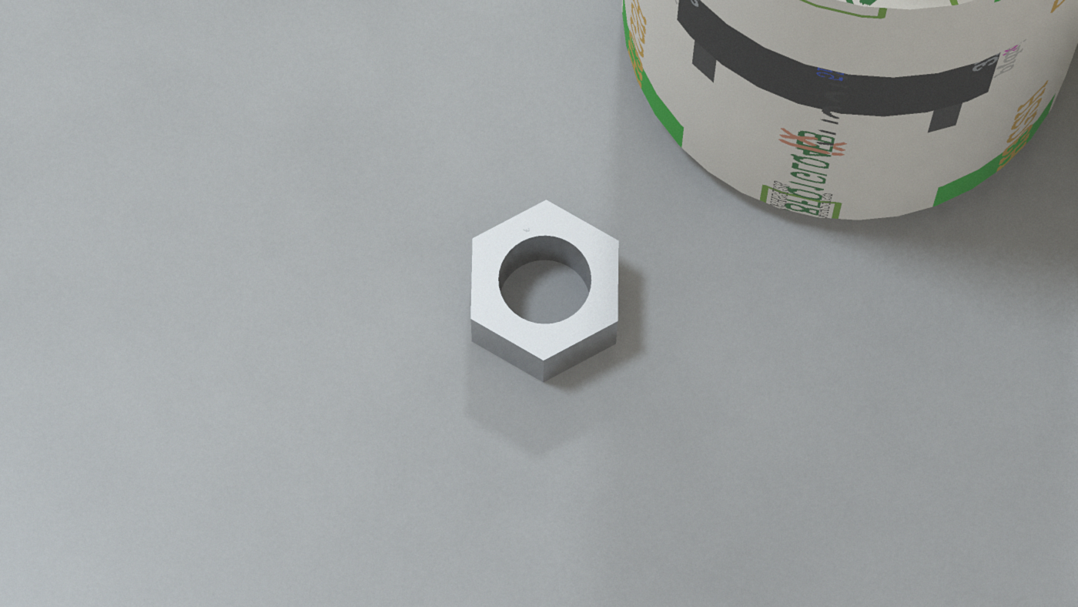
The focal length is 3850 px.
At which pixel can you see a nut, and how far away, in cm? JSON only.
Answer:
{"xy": [552, 243], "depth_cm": 68.0}

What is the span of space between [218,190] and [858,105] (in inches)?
4.98

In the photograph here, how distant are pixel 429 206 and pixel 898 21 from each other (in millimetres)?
125

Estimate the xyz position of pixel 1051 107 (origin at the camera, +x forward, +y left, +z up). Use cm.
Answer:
(69.0, -9.2, 3.5)

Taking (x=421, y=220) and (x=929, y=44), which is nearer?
(x=929, y=44)

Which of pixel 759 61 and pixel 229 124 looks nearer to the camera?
pixel 759 61

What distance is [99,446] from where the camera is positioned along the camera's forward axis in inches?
26.70

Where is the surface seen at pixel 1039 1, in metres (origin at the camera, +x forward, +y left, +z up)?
(0.606, -0.079, 0.048)

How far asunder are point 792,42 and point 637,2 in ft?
0.187

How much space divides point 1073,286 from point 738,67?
0.294 ft

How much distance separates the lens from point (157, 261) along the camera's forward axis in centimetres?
68.9

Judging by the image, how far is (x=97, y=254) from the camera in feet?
2.261

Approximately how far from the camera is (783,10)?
23.75 inches

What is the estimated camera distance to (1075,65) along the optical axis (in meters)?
0.701

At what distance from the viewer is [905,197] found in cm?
67.6

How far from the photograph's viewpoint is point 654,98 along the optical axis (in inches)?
26.97

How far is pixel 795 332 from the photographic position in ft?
2.247

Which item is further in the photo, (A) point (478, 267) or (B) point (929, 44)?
(A) point (478, 267)
